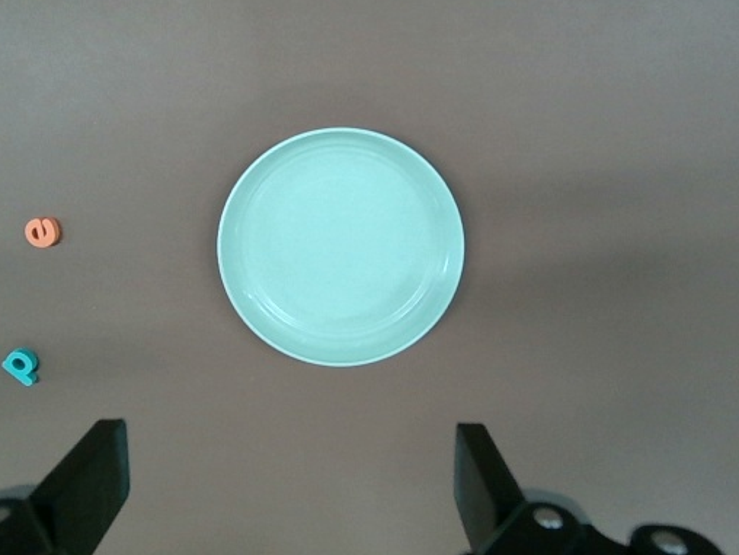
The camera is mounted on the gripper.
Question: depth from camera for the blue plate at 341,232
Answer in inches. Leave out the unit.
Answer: 18.6

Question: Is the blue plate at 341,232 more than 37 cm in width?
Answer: no

